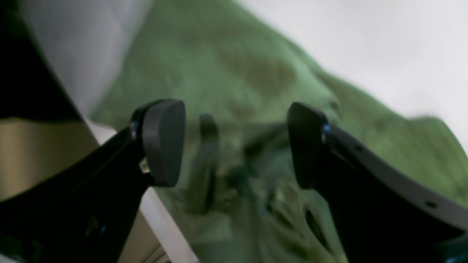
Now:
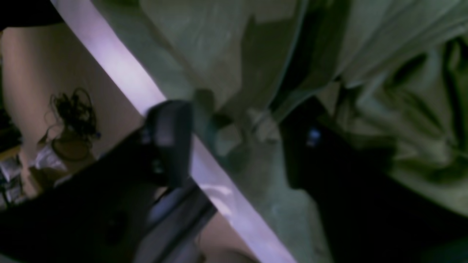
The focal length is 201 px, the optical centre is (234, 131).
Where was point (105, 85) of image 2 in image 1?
hidden
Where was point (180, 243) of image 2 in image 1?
out of view
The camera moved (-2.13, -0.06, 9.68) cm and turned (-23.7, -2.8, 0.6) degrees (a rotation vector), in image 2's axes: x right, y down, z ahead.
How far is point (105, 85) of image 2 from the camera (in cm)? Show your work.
Match in image 1: hidden, so can't triangulate
Depth: about 139.5 cm
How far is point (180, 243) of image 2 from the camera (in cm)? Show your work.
Match in image 1: out of view, so can't triangulate
Depth: about 22.8 cm
